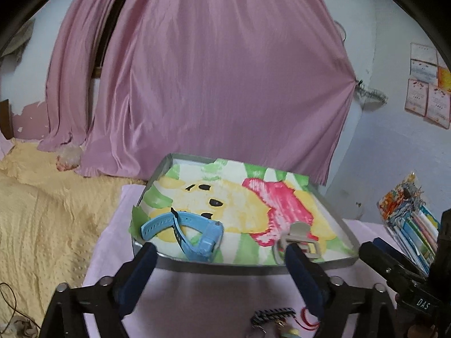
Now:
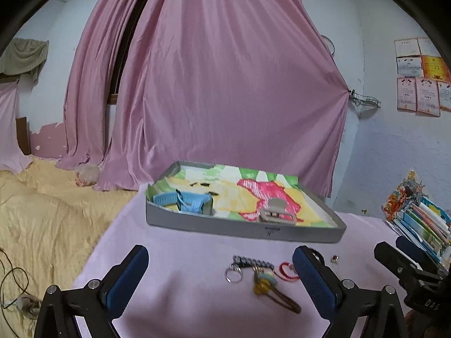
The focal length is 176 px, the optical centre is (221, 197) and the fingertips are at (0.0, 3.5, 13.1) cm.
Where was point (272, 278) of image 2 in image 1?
[297, 336]
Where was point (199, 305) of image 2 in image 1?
out of view
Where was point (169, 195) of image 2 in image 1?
[163, 218]
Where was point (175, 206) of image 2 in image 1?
[171, 231]
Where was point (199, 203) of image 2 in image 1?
[209, 244]
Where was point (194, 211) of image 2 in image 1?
[202, 255]
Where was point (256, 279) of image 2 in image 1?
[279, 336]
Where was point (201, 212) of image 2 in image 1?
[212, 255]
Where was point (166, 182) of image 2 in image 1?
[156, 189]
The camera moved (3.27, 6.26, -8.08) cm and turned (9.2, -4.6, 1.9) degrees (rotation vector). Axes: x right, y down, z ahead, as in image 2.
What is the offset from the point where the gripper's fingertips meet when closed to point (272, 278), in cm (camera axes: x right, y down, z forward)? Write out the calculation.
Match in image 1: (297, 336)
Lens distortion: too large to triangulate
Depth by eye ≈ 17.0 cm
Right of the camera ≈ 5.5 cm
Down from the camera ≈ 8.8 cm
From the fingertips = (right, down, depth) − fingertips = (5.5, 8.8, 17.0) − (0.0, 3.5, 13.1) = (5.5, 5.3, 3.9) cm
Would closing now pinch that exact spot? no
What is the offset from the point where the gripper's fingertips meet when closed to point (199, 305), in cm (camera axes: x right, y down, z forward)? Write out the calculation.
Match in image 1: out of view, so can't triangulate
Depth by eye ≈ 14.2 cm
Right of the camera ≈ -2.1 cm
Down from the camera ≈ 10.2 cm
From the fingertips = (right, down, depth) − fingertips = (-2.1, 10.2, 14.2) − (0.0, 3.5, 13.1) = (-2.1, 6.7, 1.1) cm
Would closing now pinch that exact spot? no
